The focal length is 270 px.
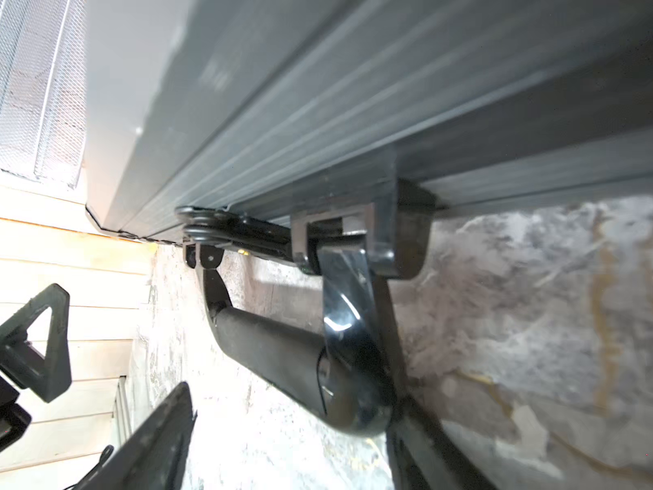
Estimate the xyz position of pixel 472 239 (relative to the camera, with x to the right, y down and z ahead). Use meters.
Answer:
(0.044, -0.002, 0.092)

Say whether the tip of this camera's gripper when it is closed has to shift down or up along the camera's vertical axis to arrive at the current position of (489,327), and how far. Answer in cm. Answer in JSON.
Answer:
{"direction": "up", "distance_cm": 2.8}

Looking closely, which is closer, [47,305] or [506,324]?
[506,324]

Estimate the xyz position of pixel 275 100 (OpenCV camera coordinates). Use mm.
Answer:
(-8, -21, 42)

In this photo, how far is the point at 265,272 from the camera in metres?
0.179

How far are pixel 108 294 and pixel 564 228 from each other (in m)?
0.653

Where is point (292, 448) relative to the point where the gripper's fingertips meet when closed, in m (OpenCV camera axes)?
(-0.005, 0.043, 0.039)

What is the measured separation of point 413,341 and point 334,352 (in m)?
0.035

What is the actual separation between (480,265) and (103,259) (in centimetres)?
63.0

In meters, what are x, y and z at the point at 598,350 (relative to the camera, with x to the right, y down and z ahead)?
(0.059, 0.022, 0.070)

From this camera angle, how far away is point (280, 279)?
0.541 ft

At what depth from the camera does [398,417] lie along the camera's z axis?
83 mm

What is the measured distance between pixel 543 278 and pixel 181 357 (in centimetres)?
31.1

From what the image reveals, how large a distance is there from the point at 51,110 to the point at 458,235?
1.956 feet

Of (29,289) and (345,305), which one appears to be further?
(29,289)

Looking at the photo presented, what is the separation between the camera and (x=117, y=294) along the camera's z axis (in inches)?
19.75

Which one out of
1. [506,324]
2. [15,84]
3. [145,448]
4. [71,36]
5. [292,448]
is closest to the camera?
[145,448]

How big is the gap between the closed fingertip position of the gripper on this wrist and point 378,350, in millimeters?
42

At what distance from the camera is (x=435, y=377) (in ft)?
0.304

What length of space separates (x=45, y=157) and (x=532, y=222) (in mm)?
594

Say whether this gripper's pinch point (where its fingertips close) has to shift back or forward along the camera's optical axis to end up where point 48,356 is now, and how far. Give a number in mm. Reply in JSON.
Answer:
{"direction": "forward", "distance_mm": 72}

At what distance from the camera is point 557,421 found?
0.237 feet

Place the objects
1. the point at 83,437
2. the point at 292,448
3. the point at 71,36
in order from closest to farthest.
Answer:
the point at 292,448 < the point at 71,36 < the point at 83,437

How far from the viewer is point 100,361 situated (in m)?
0.486

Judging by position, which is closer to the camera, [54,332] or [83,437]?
[54,332]

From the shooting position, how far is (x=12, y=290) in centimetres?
40.5

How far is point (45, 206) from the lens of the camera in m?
0.430
